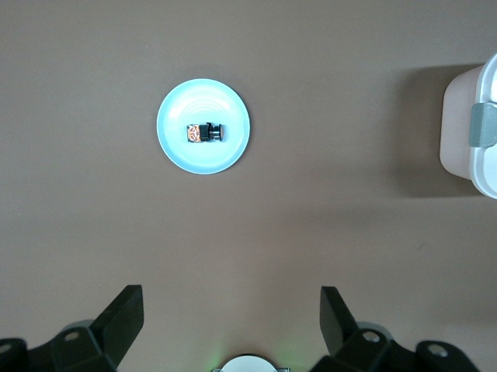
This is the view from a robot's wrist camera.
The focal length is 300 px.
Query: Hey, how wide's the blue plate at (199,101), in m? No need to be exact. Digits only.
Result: 0.18
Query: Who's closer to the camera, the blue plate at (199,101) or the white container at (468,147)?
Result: white container
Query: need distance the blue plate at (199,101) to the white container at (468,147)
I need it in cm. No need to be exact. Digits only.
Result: 48
